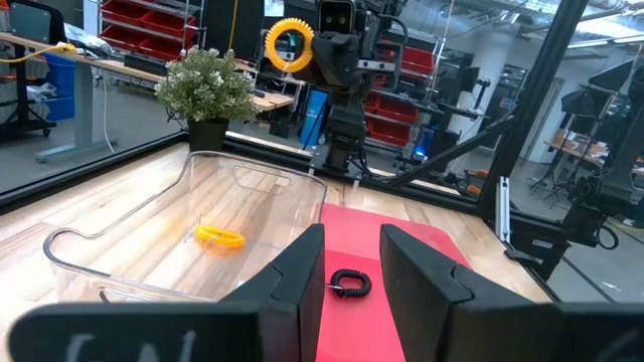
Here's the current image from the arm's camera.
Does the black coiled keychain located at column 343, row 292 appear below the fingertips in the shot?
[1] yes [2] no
1

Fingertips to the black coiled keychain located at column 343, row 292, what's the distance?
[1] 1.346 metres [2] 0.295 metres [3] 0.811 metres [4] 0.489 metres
2

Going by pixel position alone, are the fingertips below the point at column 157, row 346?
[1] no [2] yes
1

